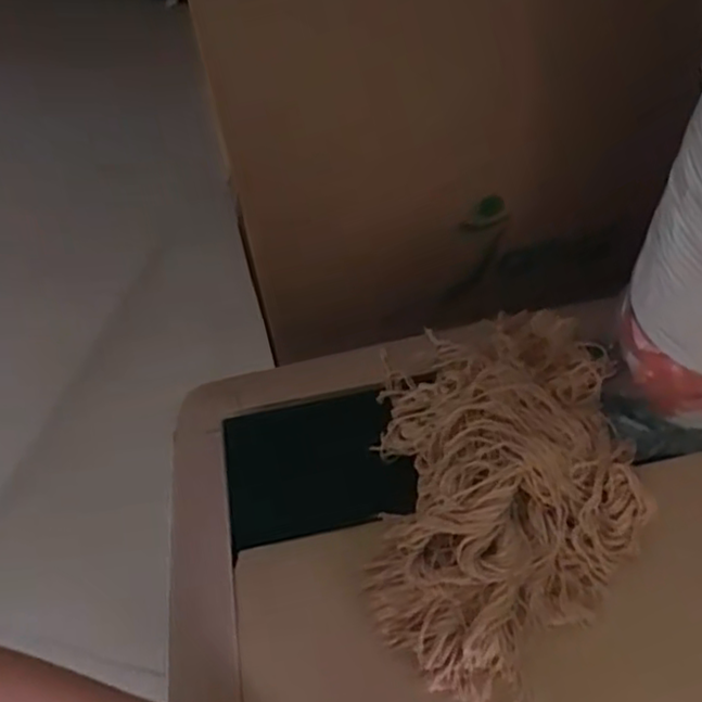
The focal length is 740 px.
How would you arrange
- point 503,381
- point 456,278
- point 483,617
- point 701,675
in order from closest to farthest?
1. point 483,617
2. point 503,381
3. point 701,675
4. point 456,278

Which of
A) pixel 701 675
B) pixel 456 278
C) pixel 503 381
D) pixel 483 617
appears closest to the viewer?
pixel 483 617

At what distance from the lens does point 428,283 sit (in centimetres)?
87.7

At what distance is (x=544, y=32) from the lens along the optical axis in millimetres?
649

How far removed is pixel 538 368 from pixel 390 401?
14.7 cm

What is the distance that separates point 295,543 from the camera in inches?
25.88

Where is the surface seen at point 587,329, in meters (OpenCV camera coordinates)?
(0.230, -0.021, 0.711)

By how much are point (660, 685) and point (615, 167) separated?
53.0 cm

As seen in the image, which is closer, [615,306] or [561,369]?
[561,369]

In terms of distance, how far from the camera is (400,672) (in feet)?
1.925

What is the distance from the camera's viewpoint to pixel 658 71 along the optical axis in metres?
0.697

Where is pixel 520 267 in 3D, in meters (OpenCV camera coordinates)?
(0.197, -0.097, 0.852)

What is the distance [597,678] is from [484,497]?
12.79 inches

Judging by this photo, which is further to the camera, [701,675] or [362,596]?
[701,675]

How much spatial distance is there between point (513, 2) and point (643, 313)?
0.285 m

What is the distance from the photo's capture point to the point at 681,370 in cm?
57.3

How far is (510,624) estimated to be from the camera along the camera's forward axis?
578 mm

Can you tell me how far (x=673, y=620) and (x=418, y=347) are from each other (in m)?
0.365

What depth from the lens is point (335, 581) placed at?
0.638 metres

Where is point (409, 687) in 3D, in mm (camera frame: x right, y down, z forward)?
(45, 257, 580)

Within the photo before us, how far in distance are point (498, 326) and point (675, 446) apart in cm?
20.2

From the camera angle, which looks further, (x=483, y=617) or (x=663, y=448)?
(x=663, y=448)

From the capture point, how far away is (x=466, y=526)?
0.585 meters
